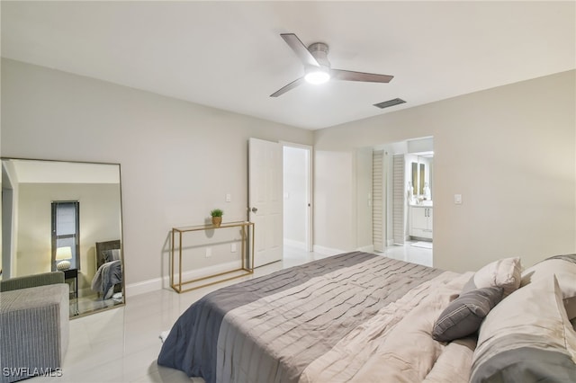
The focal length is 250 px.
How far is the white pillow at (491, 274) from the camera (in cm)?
127.5
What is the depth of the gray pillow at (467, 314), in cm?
109.1
